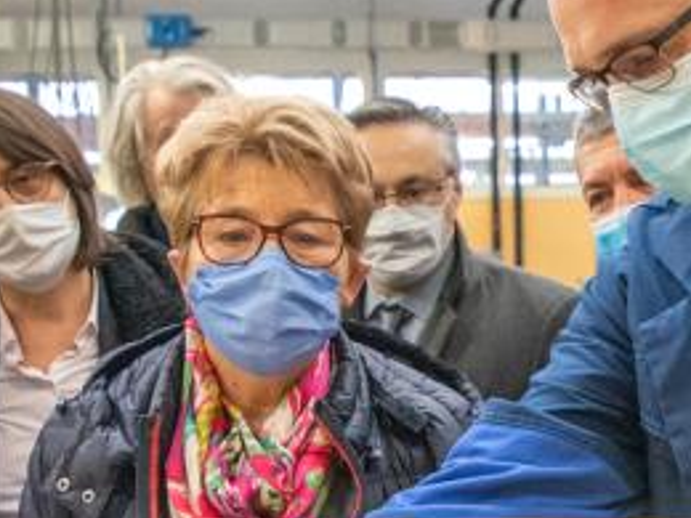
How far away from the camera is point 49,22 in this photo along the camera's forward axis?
696cm

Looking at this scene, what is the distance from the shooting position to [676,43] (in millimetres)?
975

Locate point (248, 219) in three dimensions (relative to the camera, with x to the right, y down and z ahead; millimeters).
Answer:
(-118, -48, 1377)

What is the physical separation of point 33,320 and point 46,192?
0.66 feet

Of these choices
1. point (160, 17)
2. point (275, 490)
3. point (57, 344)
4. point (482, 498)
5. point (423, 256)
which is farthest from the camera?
point (160, 17)

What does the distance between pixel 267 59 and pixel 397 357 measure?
5.68 meters

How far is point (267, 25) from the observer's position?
22.5 ft

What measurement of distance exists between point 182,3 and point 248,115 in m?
5.97

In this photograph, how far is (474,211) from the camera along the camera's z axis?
6071mm

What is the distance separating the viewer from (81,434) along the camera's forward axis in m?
1.36

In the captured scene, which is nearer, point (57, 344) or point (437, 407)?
point (437, 407)

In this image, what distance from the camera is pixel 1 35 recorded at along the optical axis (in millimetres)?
6763

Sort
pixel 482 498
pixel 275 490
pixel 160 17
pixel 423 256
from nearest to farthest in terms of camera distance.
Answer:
pixel 482 498 < pixel 275 490 < pixel 423 256 < pixel 160 17

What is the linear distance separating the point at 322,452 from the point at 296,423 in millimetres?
50

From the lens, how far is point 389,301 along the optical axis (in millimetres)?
2239

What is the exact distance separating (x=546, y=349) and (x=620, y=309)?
1058 millimetres

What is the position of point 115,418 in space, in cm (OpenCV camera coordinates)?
(-28, 20, 136)

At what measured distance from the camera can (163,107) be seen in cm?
227

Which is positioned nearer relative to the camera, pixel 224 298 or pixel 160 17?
pixel 224 298

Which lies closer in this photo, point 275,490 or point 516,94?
point 275,490

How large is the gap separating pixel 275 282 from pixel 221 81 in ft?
3.44

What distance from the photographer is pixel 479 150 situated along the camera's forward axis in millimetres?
7177

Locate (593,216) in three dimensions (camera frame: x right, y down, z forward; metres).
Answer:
(0.52, -0.09, 2.30)
